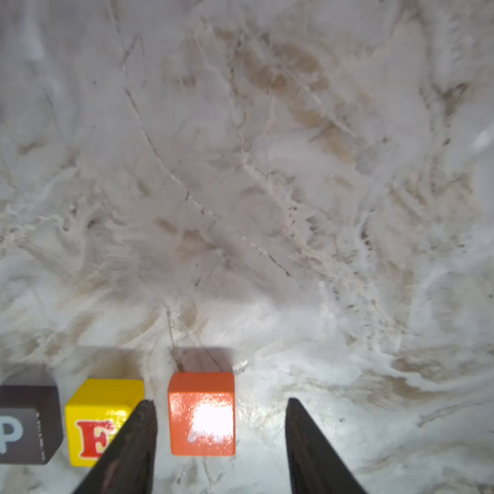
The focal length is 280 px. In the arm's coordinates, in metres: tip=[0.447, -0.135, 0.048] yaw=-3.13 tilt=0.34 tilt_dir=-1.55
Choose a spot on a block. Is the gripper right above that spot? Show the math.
Block: pixel (200, 392)
Where the gripper would land: (223, 359)
Offset right in the picture ≈ -0.010 m
Offset up in the picture ≈ -0.007 m
Picture right, in the arm's axes = (cos(yaw), sin(yaw)) = (cos(-3.13), sin(-3.13)) = (-1.000, -0.012)
Picture up, in the arm's axes = (-sin(yaw), cos(yaw)) = (0.012, -1.000)
Move = offset right * picture right + offset up * picture up = -0.010 * (-1.000, -0.012) + (-0.007) * (0.012, -1.000) = (0.010, 0.007) m
New position = tip + move = (0.447, -0.135) + (0.010, 0.007) = (0.457, -0.128) m
Length of the move = sqrt(0.010^2 + 0.007^2) = 0.012 m
Lined up (within 0.02 m)? 0.012 < 0.02, so yes
